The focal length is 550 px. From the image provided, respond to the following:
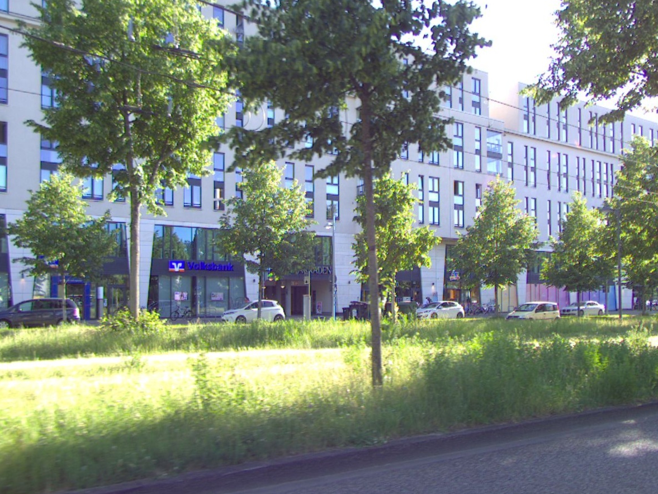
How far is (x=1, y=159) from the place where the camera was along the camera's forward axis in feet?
118

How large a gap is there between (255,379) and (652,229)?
3179 centimetres

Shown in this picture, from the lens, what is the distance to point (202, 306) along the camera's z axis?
39.3m

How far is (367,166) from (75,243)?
21231 mm

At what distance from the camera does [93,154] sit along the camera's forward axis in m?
16.6

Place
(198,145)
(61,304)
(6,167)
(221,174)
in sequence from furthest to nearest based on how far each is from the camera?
1. (221,174)
2. (6,167)
3. (61,304)
4. (198,145)

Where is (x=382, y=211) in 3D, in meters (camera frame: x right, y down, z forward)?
(1.97, -1.25, 20.72)

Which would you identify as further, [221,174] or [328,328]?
[221,174]

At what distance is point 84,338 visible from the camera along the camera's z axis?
1358 cm

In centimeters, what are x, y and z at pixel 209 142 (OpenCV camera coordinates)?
(-127, -106, 586)

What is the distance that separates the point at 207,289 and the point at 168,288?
3305 mm

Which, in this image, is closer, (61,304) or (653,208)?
(61,304)

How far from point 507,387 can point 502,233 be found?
35.1m

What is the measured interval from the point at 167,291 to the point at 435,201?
27530 millimetres

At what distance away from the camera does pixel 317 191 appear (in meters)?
49.6

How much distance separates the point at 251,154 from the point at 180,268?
1479 inches

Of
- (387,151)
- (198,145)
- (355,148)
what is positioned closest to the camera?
(198,145)

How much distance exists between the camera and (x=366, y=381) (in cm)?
623

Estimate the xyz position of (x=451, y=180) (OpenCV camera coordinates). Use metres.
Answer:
(12.70, -6.56, 58.93)

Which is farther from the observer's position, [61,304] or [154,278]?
[154,278]

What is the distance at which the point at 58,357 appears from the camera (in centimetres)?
1107

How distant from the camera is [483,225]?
133 feet

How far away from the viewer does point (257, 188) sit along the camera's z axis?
30.8m
